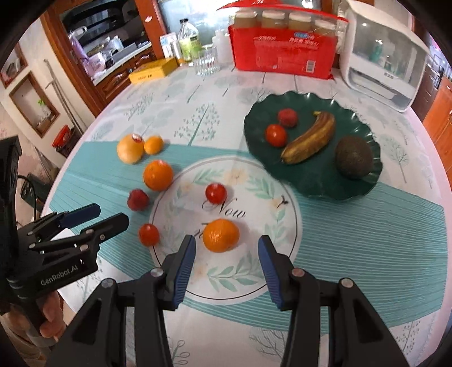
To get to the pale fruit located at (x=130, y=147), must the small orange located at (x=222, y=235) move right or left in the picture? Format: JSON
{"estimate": "left"}

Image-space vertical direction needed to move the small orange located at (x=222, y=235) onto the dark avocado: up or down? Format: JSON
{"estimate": "up"}

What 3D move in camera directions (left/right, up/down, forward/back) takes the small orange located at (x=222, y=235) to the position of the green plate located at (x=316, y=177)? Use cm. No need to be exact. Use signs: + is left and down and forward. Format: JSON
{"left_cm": -13, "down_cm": -6, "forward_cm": 4}

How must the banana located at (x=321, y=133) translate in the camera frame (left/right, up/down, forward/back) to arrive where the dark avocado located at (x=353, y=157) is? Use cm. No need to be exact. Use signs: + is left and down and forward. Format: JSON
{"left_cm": -3, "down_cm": 4, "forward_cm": -4}

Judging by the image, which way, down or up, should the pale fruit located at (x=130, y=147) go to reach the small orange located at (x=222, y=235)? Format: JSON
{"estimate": "down"}

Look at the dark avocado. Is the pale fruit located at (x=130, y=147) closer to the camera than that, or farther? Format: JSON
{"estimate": "farther"}

